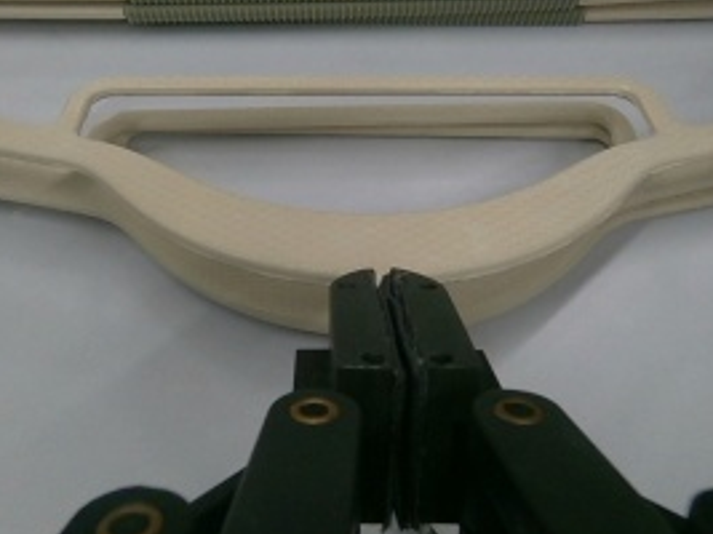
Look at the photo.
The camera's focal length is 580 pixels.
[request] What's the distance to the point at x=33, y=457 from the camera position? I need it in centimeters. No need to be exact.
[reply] 13 centimetres.
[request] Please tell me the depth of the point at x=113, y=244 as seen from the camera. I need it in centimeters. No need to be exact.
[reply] 16 centimetres.
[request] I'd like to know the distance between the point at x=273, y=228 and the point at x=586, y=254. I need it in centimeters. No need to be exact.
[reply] 9 centimetres.
